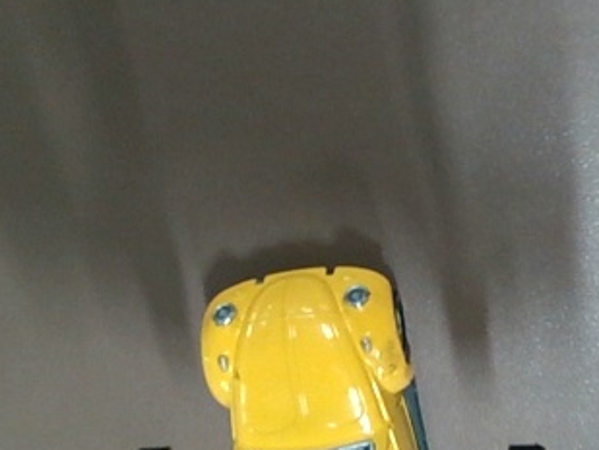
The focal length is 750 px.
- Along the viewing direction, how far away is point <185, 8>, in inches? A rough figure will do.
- 7 in
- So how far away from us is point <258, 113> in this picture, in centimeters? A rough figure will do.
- 18 cm
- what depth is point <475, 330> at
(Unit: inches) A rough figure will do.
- 7 in
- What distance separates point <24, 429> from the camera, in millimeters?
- 214 mm
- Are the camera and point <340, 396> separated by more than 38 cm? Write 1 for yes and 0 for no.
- 0
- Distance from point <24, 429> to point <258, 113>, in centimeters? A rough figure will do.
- 11 cm
